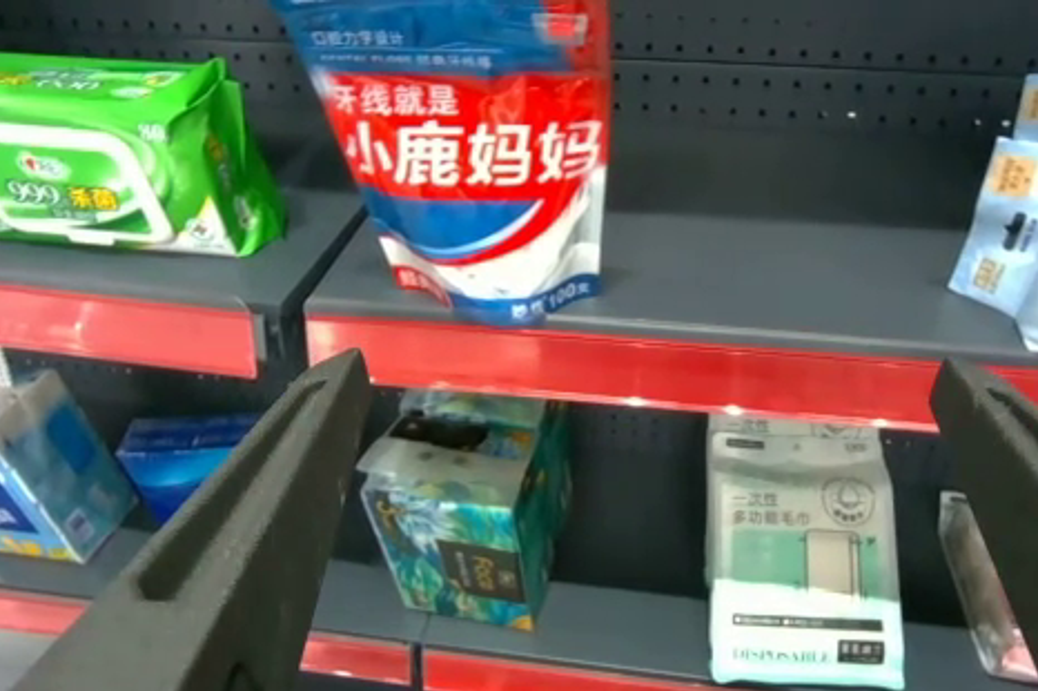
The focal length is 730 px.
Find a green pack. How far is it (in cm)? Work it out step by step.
Pixel: (90, 152)
Endpoints: (81, 243), (89, 59)
Span in the image = sqrt((89 - 81)**2 + (243 - 59)**2) = 184 px
Real span ~ 11.2 cm
Depth = focal length * real span / span in the image = 730 * 11.2 / 184 = 44.4 cm
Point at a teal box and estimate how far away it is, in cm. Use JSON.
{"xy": [1, 455], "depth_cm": 69.1}
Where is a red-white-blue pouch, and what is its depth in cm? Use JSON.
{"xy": [459, 81], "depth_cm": 35.3}
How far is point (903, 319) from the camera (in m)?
0.425
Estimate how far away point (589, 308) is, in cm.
43.4
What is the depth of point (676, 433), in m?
0.817
